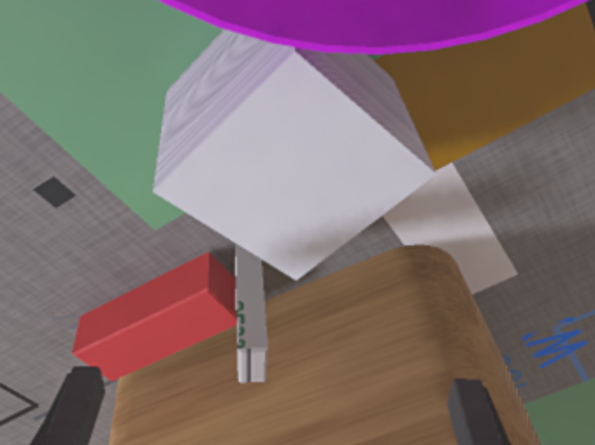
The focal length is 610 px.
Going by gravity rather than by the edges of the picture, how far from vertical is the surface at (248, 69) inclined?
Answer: 0 degrees
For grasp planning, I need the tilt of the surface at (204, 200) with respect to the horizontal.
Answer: 0 degrees
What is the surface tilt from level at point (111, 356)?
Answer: 0 degrees
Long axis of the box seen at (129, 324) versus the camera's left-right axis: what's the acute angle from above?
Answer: 30 degrees
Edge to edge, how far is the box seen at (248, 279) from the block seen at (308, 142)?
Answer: 1.7 centimetres
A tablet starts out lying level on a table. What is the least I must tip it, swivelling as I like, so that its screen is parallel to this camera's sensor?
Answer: 42 degrees
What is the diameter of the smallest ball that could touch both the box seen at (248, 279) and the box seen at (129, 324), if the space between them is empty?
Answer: 0.8 centimetres
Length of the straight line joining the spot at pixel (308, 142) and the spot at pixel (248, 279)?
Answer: 6.1 centimetres
